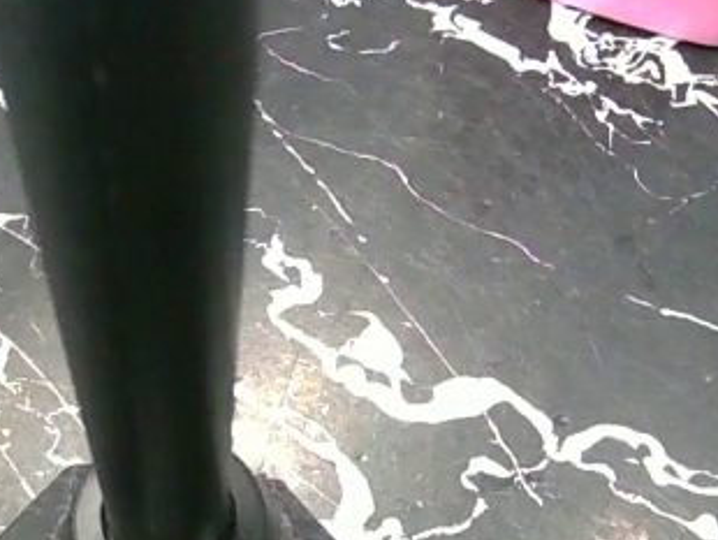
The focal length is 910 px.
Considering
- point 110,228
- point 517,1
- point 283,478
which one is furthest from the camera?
point 517,1

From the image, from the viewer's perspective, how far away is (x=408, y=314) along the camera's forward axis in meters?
0.269

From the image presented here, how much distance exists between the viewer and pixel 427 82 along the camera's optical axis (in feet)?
1.008

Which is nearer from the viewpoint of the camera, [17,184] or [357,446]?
[357,446]

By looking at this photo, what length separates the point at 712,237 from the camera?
29.4 cm

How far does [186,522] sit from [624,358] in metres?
0.205

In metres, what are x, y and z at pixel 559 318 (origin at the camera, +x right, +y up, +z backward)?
(0.056, -0.015, -0.275)

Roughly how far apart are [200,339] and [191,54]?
2.5 cm

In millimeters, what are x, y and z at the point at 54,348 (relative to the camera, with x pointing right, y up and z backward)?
(-86, -22, -249)

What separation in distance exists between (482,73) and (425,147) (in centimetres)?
3.5

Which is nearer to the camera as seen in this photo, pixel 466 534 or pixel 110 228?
pixel 110 228

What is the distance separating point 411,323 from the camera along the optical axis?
0.267 m

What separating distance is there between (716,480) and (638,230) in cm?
7.7

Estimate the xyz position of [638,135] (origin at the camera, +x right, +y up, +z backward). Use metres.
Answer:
(0.084, 0.040, -0.307)

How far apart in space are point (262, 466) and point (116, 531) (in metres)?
0.152

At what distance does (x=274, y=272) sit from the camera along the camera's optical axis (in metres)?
0.269

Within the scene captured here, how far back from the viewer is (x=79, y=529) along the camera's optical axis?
0.100m

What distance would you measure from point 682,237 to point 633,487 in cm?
8.0

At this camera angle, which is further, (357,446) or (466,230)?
(466,230)

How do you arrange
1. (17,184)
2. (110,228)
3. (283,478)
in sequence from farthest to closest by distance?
(17,184) > (283,478) > (110,228)

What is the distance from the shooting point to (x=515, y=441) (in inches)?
10.06

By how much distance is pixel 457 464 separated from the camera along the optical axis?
25.0 cm

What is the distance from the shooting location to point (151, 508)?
83mm
